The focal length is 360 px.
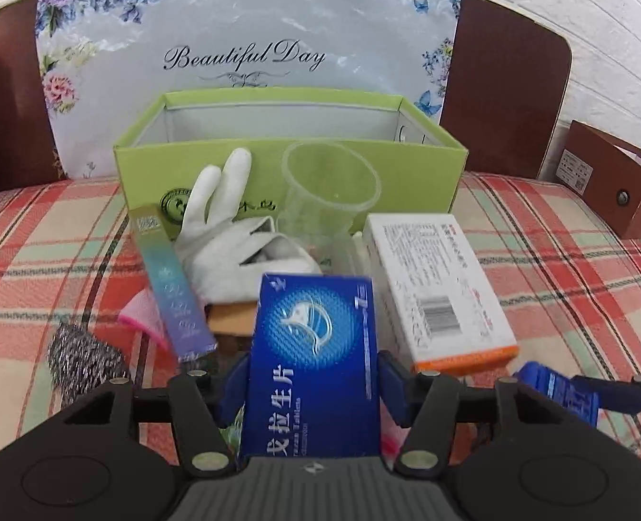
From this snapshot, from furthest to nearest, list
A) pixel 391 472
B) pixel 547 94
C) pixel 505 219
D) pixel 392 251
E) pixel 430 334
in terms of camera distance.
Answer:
1. pixel 547 94
2. pixel 505 219
3. pixel 392 251
4. pixel 430 334
5. pixel 391 472

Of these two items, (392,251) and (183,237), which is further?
(183,237)

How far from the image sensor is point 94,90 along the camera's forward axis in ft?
0.987

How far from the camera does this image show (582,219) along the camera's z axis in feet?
1.287

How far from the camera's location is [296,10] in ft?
0.981

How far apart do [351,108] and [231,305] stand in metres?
0.276

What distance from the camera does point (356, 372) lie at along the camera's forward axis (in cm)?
13.4

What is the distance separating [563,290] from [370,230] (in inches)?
8.79

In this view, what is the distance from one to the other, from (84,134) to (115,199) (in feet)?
0.365

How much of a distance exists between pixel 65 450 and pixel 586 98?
2.278ft

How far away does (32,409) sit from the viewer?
0.152 m

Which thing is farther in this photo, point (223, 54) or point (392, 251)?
point (223, 54)

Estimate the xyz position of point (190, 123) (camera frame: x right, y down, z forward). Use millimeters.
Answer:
(-144, -154, 355)

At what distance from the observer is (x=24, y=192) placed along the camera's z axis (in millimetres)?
332

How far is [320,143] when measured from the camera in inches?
9.44

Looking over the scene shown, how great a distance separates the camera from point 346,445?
11.3 centimetres

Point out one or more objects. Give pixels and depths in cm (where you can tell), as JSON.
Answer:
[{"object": "blue tablet box", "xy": [314, 354], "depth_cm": 13.8}, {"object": "open green cardboard box", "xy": [265, 168], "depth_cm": 24.8}, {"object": "brown box", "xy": [618, 187]}, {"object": "slim gradient box", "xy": [173, 292], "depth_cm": 18.5}, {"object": "clear cup", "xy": [328, 187]}, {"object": "white glove", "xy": [223, 235], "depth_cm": 23.6}]

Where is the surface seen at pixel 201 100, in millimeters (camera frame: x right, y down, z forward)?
(-129, -176, 342)
